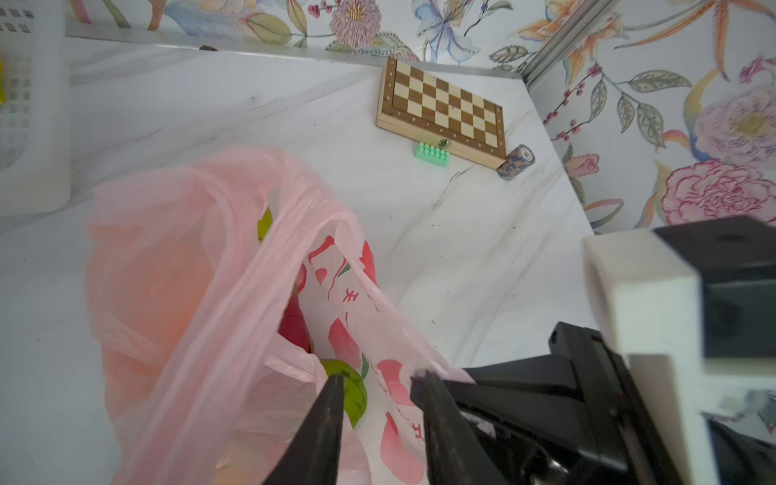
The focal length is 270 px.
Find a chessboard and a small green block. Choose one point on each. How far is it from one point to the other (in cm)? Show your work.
Chessboard: pixel (427, 110), depth ≈ 45.3 cm
Small green block: pixel (429, 154), depth ≈ 44.5 cm
Difference in the image plane ≈ 7.1 cm
Depth difference = 45.3 − 44.5 = 0.8 cm
Distance = √(difference in the image plane² + depth difference²) = √(7.1² + 0.8²) = 7.1 cm
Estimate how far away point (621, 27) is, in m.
0.527
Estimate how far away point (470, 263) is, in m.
0.423
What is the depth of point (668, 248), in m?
0.080
